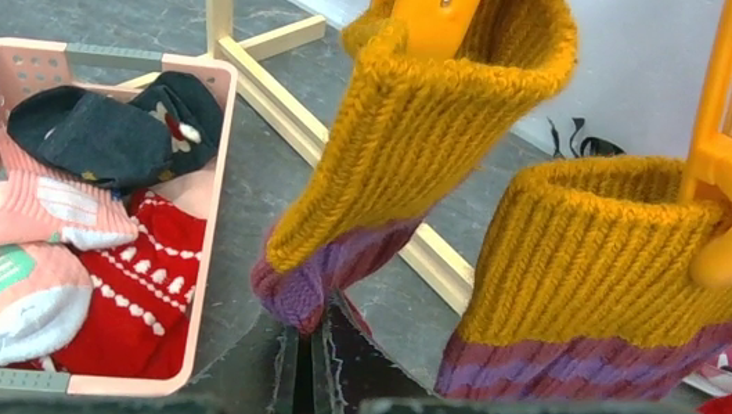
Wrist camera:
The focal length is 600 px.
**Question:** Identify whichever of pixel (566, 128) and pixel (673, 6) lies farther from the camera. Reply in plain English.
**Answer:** Pixel (566, 128) is further away.

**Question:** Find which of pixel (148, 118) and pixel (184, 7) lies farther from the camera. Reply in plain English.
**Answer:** I think pixel (184, 7).

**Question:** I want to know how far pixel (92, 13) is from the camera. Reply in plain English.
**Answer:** Roughly 64.2 centimetres.

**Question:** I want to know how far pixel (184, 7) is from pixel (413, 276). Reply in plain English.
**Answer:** Best guess: 42.0 centimetres.

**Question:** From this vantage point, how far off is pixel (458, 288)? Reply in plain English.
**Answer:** 47.2 centimetres, roughly.

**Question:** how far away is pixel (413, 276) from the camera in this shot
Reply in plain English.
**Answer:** Its depth is about 49.8 centimetres.

